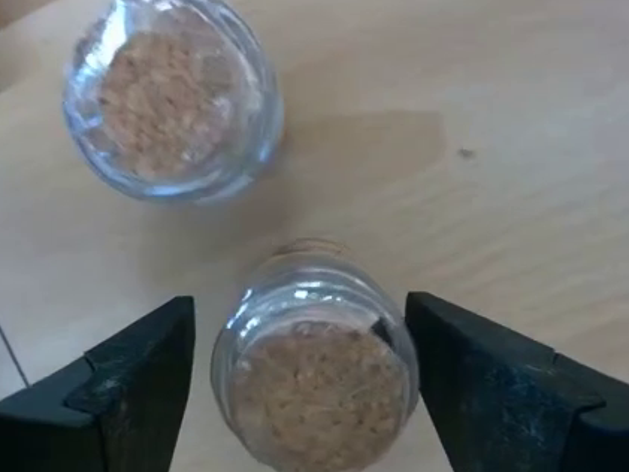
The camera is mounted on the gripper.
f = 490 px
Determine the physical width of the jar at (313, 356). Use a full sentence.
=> Side to side, the width of the jar at (313, 356) is about 3.6 centimetres.
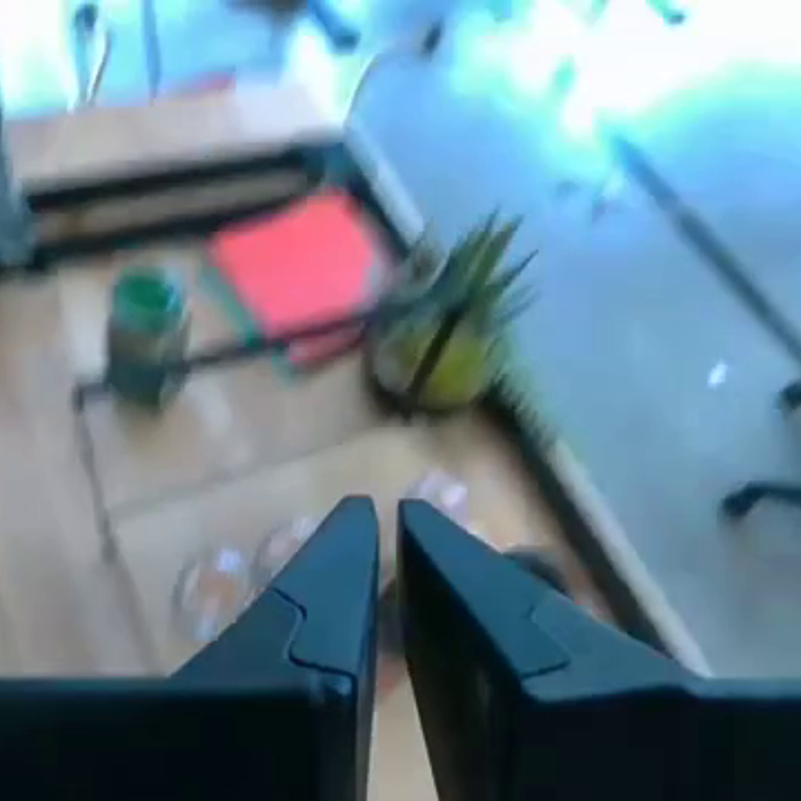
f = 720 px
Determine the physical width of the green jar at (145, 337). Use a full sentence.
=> Side to side, the width of the green jar at (145, 337) is about 4.9 centimetres.
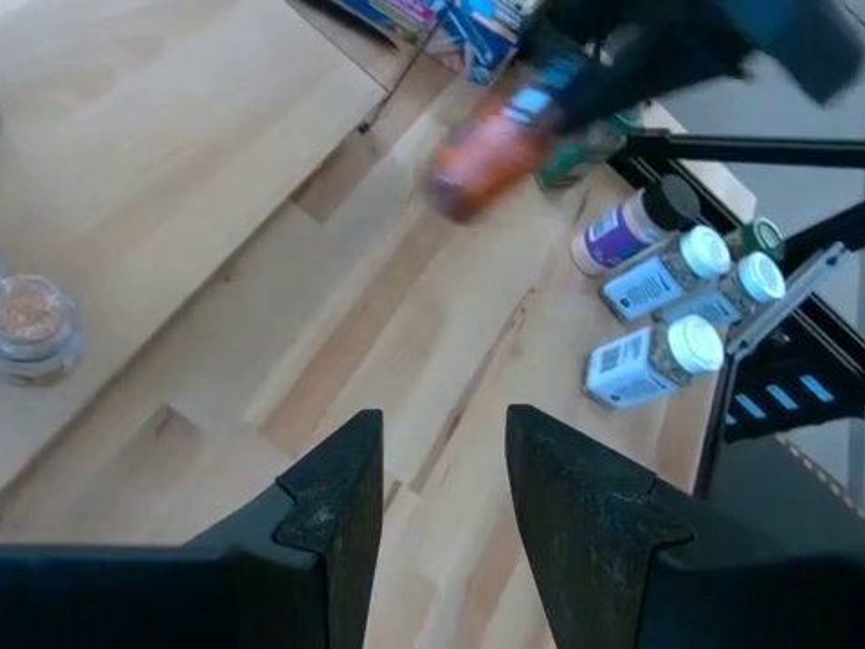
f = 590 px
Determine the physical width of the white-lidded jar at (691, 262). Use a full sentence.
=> Side to side, the width of the white-lidded jar at (691, 262) is about 4.3 centimetres.
